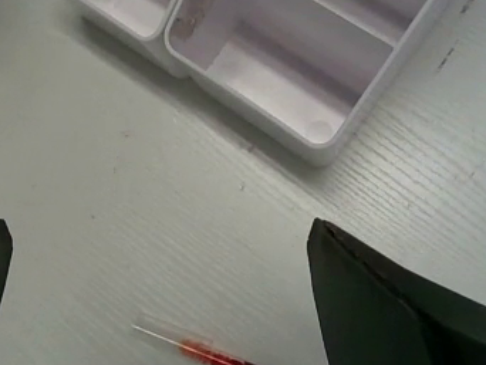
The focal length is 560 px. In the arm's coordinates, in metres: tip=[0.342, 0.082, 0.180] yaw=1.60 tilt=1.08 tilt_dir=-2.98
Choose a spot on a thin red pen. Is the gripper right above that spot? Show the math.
Thin red pen: at (239, 361)
Where the gripper would land: (243, 252)
Offset right in the picture ≈ -0.004 m
Offset up in the picture ≈ -0.059 m
Picture right, in the arm's axes = (cos(yaw), sin(yaw)) = (cos(1.60), sin(1.60)) = (-0.029, 1.000)
Picture up, in the arm's axes = (-sin(yaw), cos(yaw)) = (-1.000, -0.029)
Move = offset right · picture right + offset up · picture up = -0.004 · (-0.029, 1.000) + (-0.059) · (-1.000, -0.029) = (0.059, -0.002) m
New position = tip + move = (0.342, 0.082) + (0.059, -0.002) = (0.401, 0.080) m
Distance to move = √(0.059² + (-0.002)²) = 0.059 m
Lined up (within 0.02 m)? 0.059 ≥ 0.02, so no
